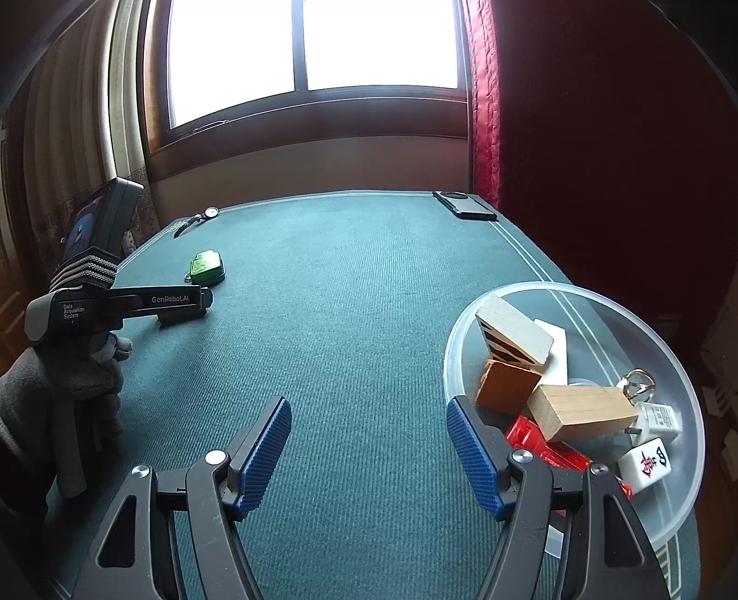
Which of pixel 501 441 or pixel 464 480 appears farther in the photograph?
pixel 464 480

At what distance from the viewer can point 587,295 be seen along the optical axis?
0.21 m

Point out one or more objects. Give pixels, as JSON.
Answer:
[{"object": "clear bowl", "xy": [679, 372]}]

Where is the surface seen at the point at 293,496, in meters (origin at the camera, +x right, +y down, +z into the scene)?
(-0.041, 0.091, 0.128)

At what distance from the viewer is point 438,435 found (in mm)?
155

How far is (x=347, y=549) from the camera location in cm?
10.6

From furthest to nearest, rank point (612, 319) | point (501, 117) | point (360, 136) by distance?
point (360, 136) → point (501, 117) → point (612, 319)

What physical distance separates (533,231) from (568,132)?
0.798 ft

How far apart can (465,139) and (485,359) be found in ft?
2.30

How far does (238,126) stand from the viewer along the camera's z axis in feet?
1.98

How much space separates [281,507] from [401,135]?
0.79m

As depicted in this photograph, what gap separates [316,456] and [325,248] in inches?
10.38

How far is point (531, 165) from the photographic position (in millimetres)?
429

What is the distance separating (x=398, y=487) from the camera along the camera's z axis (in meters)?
0.13

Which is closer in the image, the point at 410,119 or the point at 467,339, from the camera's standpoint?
the point at 467,339

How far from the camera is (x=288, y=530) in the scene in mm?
113

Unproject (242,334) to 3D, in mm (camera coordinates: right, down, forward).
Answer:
(-110, 8, 227)

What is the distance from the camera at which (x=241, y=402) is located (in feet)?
0.57
